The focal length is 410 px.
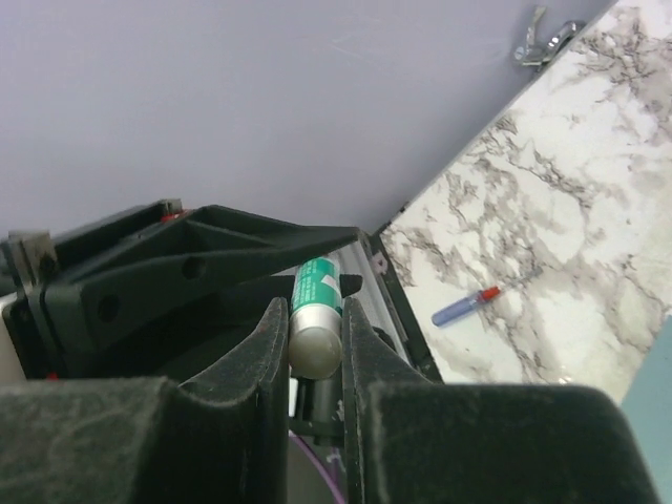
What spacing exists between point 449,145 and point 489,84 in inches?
3.71

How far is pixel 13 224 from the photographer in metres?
0.513

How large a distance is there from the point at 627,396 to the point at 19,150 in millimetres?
642

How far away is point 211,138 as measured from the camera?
50.5cm

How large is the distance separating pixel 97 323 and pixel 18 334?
0.078 ft

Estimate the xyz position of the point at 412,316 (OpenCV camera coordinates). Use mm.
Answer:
(93, 79, 528)

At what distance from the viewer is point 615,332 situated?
0.344 meters

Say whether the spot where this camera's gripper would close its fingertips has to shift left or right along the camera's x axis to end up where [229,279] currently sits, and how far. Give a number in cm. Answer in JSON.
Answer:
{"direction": "left", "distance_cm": 3.5}

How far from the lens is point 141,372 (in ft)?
0.483

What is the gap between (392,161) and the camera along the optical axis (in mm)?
593

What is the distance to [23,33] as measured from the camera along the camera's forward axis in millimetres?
384

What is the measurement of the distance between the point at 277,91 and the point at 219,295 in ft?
1.179

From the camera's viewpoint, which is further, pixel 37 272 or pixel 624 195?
pixel 624 195

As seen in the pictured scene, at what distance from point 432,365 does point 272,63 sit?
39.5cm

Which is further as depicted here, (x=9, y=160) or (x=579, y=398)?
(x=9, y=160)

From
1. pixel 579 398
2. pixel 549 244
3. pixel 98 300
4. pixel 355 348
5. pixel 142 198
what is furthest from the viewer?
pixel 142 198

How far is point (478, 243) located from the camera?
482mm

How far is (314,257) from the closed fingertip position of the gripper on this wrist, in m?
0.033

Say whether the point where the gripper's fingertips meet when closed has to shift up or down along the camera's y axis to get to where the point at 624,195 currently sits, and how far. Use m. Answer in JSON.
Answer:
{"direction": "up", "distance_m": 0.074}

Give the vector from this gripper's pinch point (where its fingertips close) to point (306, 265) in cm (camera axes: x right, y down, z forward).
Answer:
(-0.8, -1.5, 2.0)

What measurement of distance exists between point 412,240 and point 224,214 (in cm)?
39.7

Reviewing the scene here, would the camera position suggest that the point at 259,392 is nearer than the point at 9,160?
Yes

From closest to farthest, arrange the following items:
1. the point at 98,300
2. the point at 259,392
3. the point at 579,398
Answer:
the point at 579,398, the point at 259,392, the point at 98,300

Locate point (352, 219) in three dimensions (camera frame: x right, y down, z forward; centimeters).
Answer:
(2.1, -5.6, 65.6)

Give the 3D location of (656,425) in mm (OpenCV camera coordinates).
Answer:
(237, 128, 304)

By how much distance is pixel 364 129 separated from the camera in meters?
0.547

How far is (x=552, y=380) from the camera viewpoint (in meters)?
0.370
